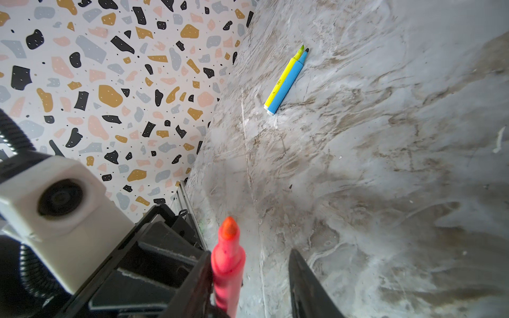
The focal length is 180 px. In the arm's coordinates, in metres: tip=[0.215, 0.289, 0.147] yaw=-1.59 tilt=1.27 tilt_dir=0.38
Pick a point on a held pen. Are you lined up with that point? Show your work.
Held pen: at (228, 256)
Going straight down, the gripper lands at: (362, 271)
Gap right in the image ≈ 0.019 m, after correcting for the viewing angle (in raw pixels, the point is left of the landing spot)
Gap up in the image ≈ -0.003 m
Image right, in the arm's axes = (cos(yaw), sin(yaw)) = (cos(-1.59), sin(-1.59)) = (-0.019, -1.000)
Image up, in the arm's axes = (-sin(yaw), cos(yaw)) = (1.000, -0.019)
Move = gap right · image right + gap up · image up = 0.019 · (-0.019, -1.000) + (-0.003) · (1.000, -0.019) = (-0.003, -0.019) m
New position = tip + move = (0.215, 0.289) + (-0.003, -0.019) = (0.212, 0.270) m
Distance to move = √((-0.003)² + (-0.019)²) = 0.019 m
Lined up (within 0.02 m)? 0.019 < 0.02, so yes
